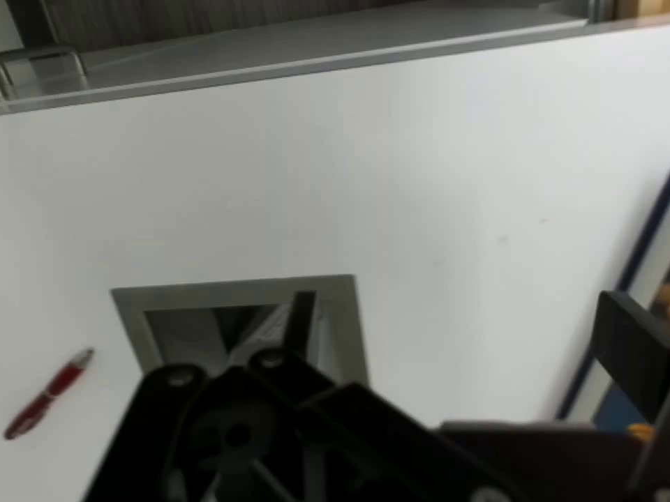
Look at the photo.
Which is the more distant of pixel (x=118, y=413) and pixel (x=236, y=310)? Pixel (x=118, y=413)
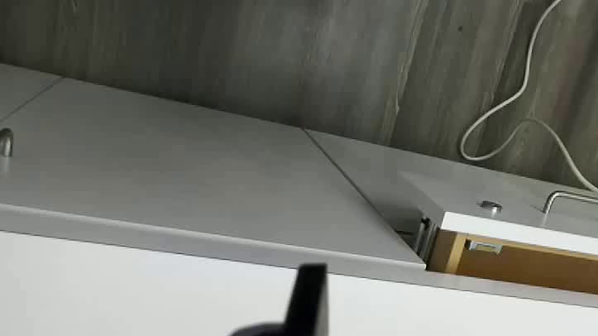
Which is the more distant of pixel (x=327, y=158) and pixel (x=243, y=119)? Pixel (x=243, y=119)
